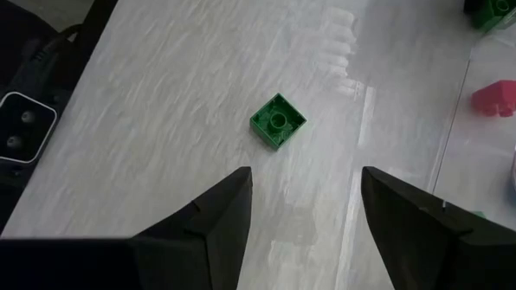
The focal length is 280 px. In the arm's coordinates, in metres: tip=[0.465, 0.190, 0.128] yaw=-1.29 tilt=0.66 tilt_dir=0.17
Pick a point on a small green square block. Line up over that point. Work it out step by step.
Small green square block: pixel (278, 120)
Going straight down, the gripper lands at: (278, 202)
Error right in the image ≈ -0.002 m
Error up in the image ≈ 0.063 m
Image right, in the arm's axes = (cos(yaw), sin(yaw)) = (cos(-1.29), sin(-1.29)) = (0.277, -0.961)
Image up, in the arm's axes = (-sin(yaw), cos(yaw)) = (0.961, 0.277)
Move = error right × image right + error up × image up = -0.002 × (0.277, -0.961) + 0.063 × (0.961, 0.277) = (0.060, 0.019) m
Target = tip + move = (0.465, 0.190) + (0.060, 0.019) = (0.525, 0.209) m
Length of the move = √(0.060² + 0.019²) = 0.063 m
Lined up to begin with (within 0.02 m)? 0.063 ≥ 0.02, so no
